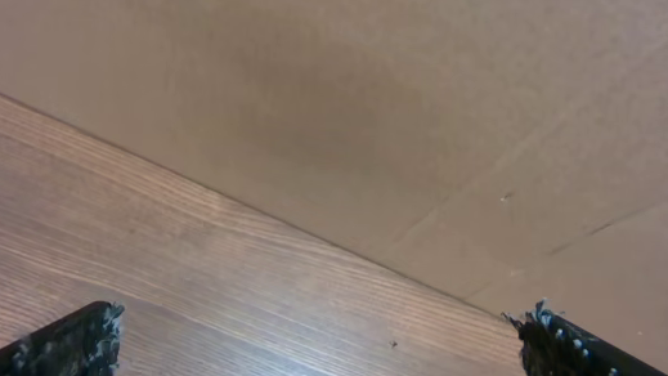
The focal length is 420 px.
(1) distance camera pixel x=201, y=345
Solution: It's about 18.8 in away.
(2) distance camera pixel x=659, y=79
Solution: It's about 11.4 in away.
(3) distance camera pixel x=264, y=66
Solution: It's about 15.0 in away.
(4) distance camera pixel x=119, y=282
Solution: It's about 18.9 in away.
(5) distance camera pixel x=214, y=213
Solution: It's about 22.0 in away.
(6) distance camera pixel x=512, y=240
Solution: It's about 18.7 in away.
